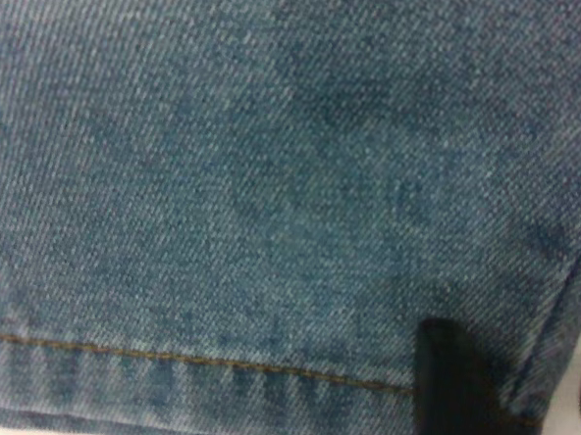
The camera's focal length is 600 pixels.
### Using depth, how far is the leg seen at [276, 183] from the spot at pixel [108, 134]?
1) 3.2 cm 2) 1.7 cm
1

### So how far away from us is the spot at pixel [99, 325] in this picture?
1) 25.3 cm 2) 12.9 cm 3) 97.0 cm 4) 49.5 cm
2

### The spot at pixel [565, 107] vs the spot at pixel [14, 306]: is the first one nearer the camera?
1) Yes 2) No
1

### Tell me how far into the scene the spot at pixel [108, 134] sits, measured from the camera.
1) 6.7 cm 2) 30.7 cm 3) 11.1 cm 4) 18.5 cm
3

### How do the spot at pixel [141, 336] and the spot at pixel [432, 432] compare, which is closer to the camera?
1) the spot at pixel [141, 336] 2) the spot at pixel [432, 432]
2

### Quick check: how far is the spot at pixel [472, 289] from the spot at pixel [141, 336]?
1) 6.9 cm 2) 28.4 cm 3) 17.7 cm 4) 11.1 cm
1

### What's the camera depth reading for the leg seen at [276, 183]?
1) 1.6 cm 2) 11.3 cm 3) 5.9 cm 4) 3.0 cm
2

